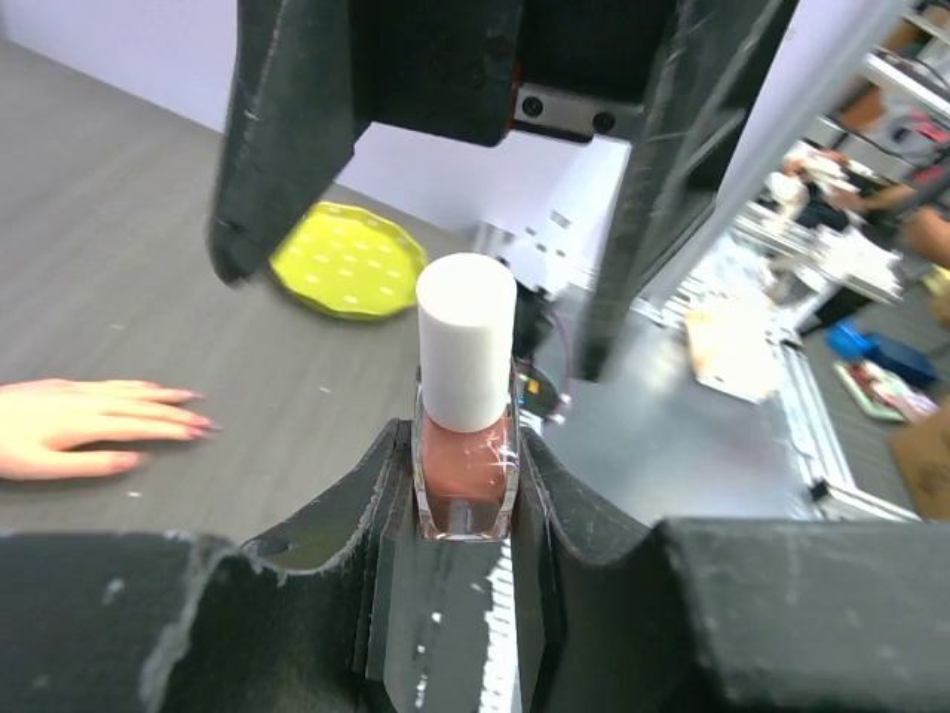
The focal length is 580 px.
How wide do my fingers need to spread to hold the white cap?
1.4 centimetres
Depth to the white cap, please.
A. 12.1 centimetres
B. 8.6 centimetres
B
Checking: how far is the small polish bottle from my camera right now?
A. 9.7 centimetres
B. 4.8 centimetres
A
